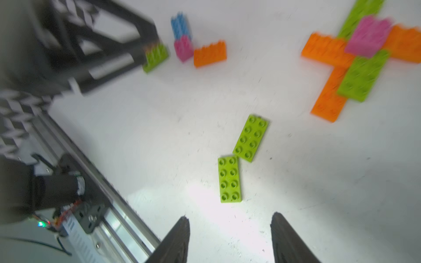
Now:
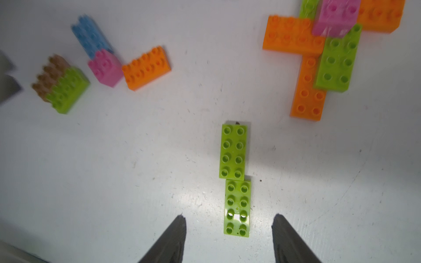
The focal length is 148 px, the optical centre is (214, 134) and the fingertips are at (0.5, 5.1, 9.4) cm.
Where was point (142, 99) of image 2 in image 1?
[200, 75]
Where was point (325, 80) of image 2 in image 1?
[346, 88]
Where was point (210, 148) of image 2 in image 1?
[237, 122]
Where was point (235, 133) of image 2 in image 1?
[256, 124]
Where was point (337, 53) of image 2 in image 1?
[362, 69]
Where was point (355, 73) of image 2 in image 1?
[376, 88]
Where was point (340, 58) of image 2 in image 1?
[364, 73]
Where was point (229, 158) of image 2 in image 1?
[245, 141]
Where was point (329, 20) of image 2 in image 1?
[359, 41]
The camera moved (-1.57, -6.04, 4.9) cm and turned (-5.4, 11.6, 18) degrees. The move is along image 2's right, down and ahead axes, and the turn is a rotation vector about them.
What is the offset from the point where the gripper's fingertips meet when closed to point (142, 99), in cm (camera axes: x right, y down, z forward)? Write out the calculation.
Same point in image 1: (200, 75)
Lens distortion: small, but non-square pixels can throw off triangulation
Depth by eye ≈ 20.1 cm
Right of the camera ≈ -9.8 cm
Down from the camera ≈ -4.4 cm
From the fingertips = (right, down, depth) − fingertips = (-9.8, -4.4, 20.1) − (0.5, 5.1, 9.4) = (-10.3, -9.5, 10.7) cm
Between the fingers? no
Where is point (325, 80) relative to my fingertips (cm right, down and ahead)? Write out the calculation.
Same point in image 1: (346, 88)
Lens distortion: small
With the camera's turn undone = (346, 88) rotated by (5.4, -11.6, -18) degrees = (285, 48)
Shift in x = 285 − 325 = -40 px
Pixels from centre = 285 − 214 = 71 px
Depth = (focal length × move right − pixels from centre × move ahead) / shift = (148 × (-1.57) − 71 × 4.9) / (-40) = (-232.36 − 347.9) / (-40) = -580.26 / (-40) = 14.5 cm
Right of the camera ≈ 10.9 cm
Down from the camera ≈ -4.9 cm
From the fingertips = (right, down, depth) − fingertips = (10.9, -4.9, 14.5) − (0.5, 5.1, 9.4) = (10.4, -10.0, 5.1) cm
Between the fingers? no
